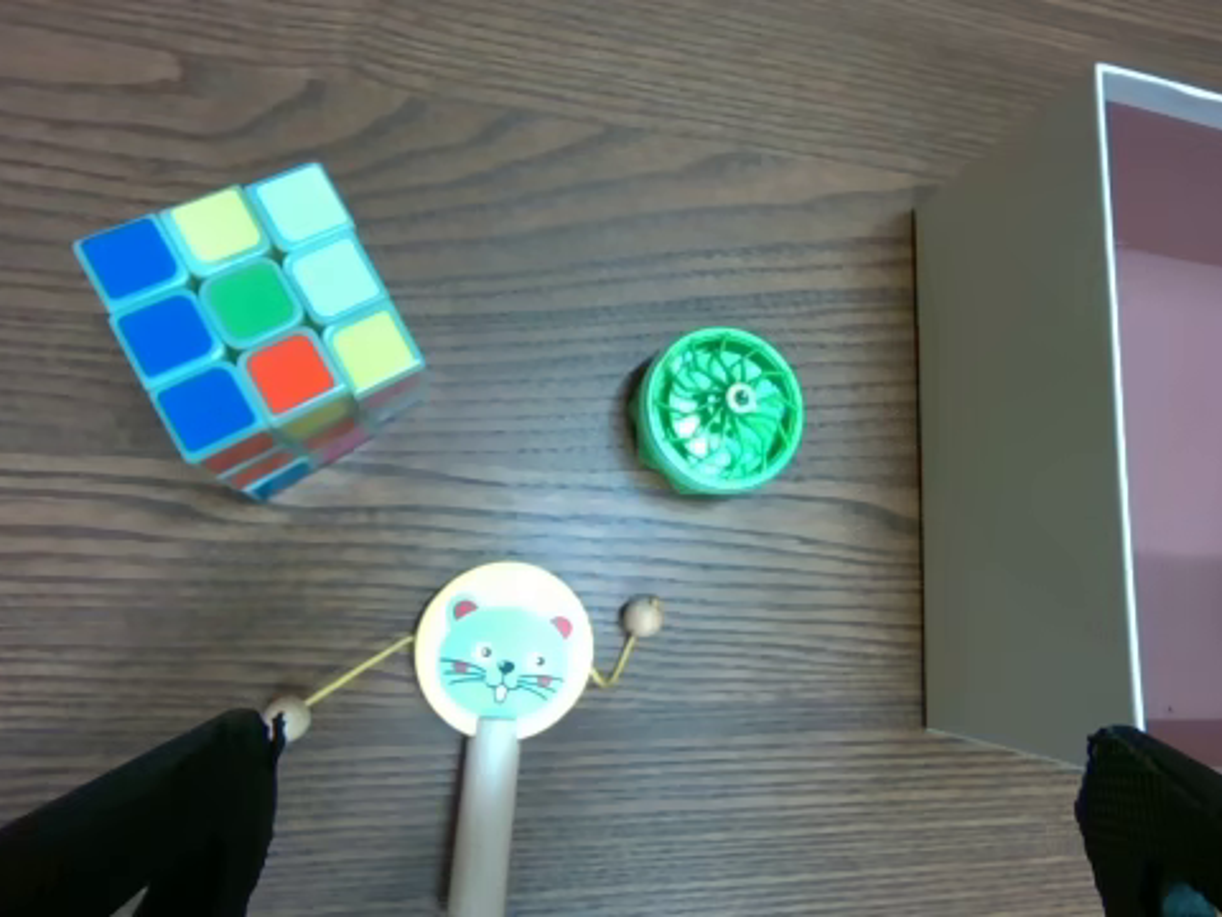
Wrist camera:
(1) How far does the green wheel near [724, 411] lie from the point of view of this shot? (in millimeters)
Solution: approximately 252 millimeters
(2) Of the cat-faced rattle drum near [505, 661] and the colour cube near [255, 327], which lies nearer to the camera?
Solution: the colour cube
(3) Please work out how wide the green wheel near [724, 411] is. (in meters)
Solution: approximately 0.053 meters
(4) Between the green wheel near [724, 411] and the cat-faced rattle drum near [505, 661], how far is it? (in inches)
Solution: approximately 3.8 inches
